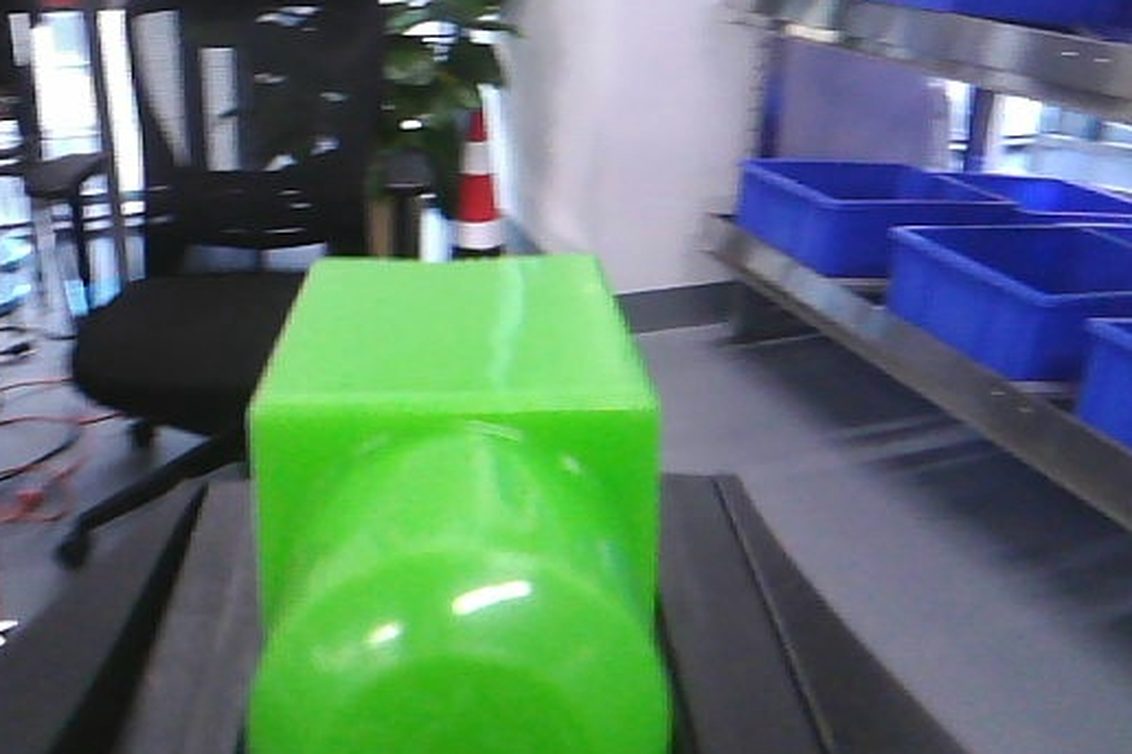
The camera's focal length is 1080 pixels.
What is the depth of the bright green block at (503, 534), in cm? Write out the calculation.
True span ≈ 3.2 cm
Opposite edges: (257, 534), (657, 534)
Span in the image = 657 - 257 = 400 px
Distance = focal length · true span / span in the image = 1080 · 3.2 / 400 = 8.6 cm
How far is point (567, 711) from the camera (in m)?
0.071
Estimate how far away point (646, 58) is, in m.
2.343
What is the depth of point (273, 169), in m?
1.942
